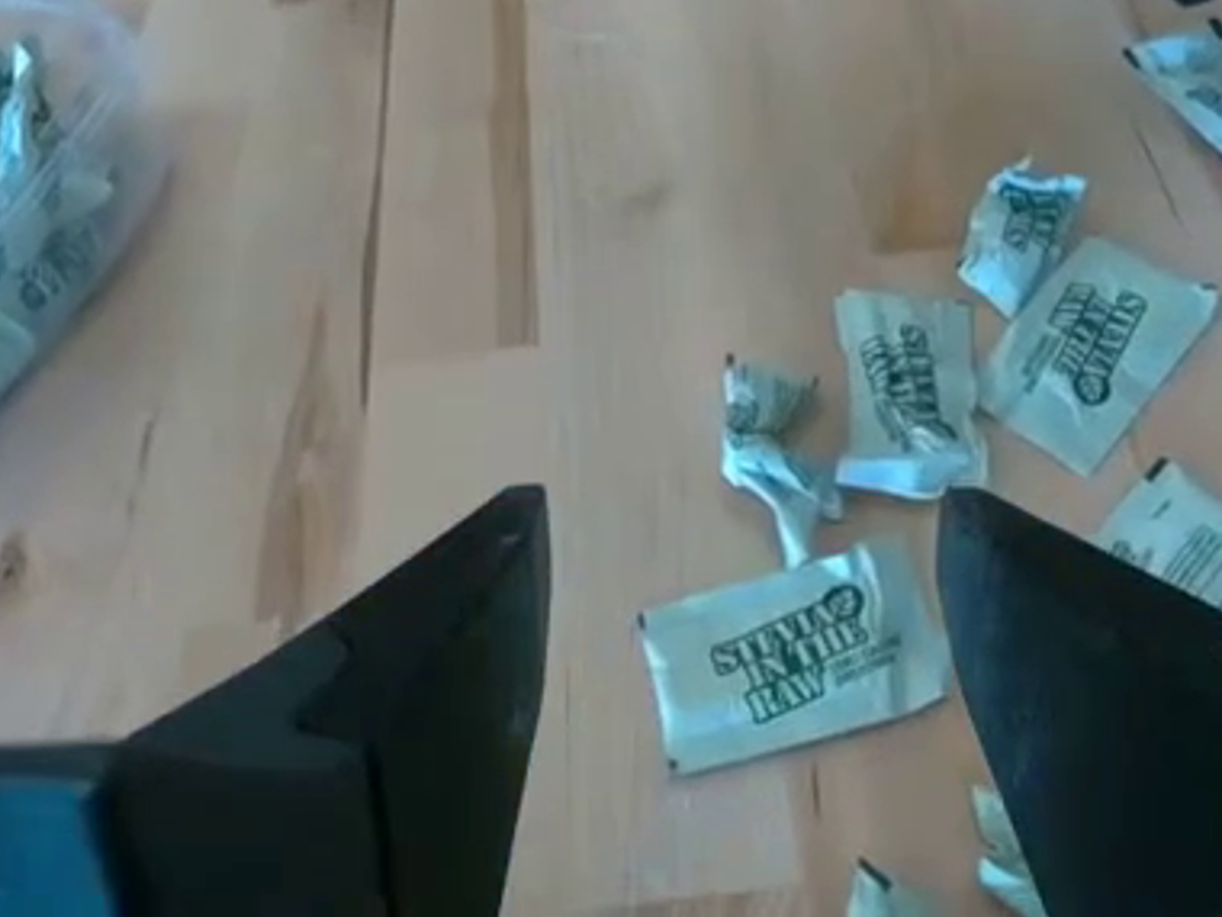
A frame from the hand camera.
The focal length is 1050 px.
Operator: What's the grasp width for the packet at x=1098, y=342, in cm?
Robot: 3.4 centimeters
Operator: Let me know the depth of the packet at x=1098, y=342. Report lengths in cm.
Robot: 24.3 centimeters
